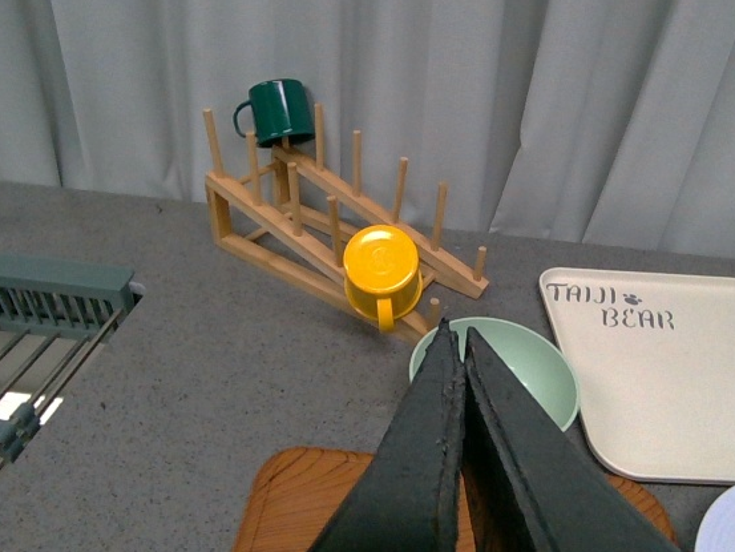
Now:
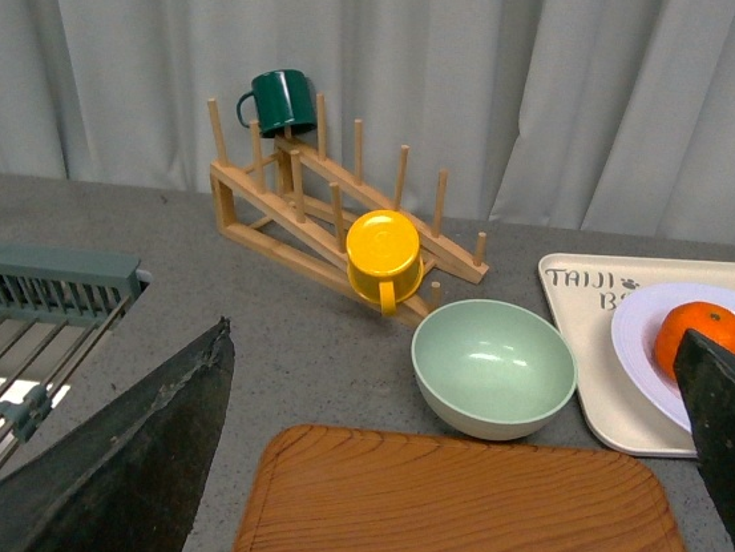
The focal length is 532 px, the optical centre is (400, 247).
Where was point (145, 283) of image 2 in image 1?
[138, 296]
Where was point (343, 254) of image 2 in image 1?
[340, 269]
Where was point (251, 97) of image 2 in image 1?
[248, 107]
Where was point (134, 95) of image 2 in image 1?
[130, 103]
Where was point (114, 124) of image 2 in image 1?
[109, 132]
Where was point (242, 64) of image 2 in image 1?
[240, 71]
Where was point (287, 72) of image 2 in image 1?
[285, 82]
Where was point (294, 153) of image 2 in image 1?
[291, 165]
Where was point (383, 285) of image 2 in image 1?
[381, 302]
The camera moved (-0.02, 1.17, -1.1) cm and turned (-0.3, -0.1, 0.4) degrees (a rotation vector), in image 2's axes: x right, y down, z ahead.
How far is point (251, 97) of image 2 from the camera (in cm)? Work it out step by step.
In image 1: (248, 107)
Lens distortion: small
With the camera's turn undone = (248, 107) rotated by (0.3, 0.1, -0.4) degrees = (248, 105)
Parallax in y = 105 − 97 = 8 px, too small to triangulate
Depth ≈ 67.0 cm
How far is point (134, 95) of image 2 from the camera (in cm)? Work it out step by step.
In image 1: (130, 103)
Lens distortion: small
With the camera's turn undone = (130, 103) rotated by (0.3, 0.1, -0.4) degrees = (130, 102)
Parallax in y = 102 − 95 = 7 px, too small to triangulate
Depth ≈ 67.8 cm
